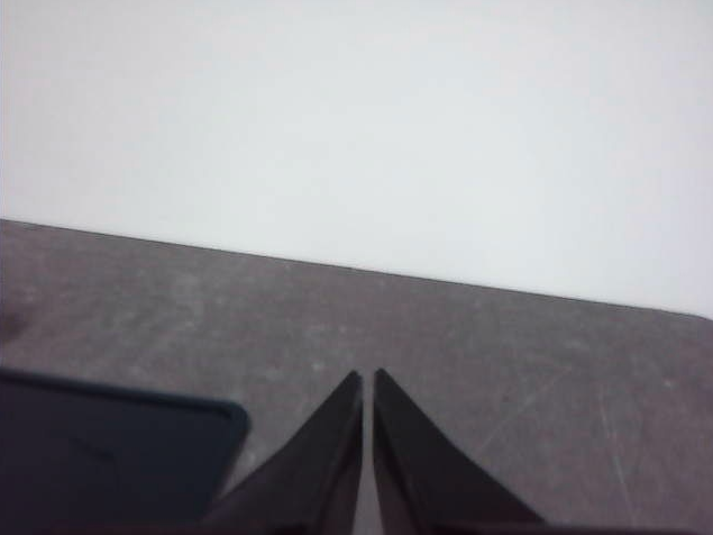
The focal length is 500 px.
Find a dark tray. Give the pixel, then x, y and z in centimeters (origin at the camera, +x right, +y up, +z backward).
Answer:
(98, 446), at (-18.8, -13.0, -37.4)

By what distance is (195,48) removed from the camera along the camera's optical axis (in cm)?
65.0

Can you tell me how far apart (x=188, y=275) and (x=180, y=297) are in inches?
2.47

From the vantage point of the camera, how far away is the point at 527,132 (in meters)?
0.650

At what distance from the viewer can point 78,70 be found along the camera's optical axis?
677 millimetres

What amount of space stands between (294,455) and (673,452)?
0.482 meters

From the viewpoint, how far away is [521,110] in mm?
639

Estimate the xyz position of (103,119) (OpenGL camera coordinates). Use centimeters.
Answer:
(-34.4, 20.2, -70.0)

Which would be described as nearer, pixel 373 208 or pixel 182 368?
pixel 182 368

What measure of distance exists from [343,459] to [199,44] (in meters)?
0.672

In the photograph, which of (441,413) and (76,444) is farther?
(441,413)

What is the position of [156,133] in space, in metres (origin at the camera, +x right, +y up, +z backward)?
(-0.273, 0.184, -0.700)

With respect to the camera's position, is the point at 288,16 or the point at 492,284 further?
the point at 492,284

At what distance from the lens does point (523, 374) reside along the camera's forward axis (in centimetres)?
53.8

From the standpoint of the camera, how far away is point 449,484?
7.4 centimetres

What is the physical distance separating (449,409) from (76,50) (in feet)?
2.110

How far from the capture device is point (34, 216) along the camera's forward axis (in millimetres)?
770

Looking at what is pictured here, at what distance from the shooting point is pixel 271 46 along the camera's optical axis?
640 millimetres
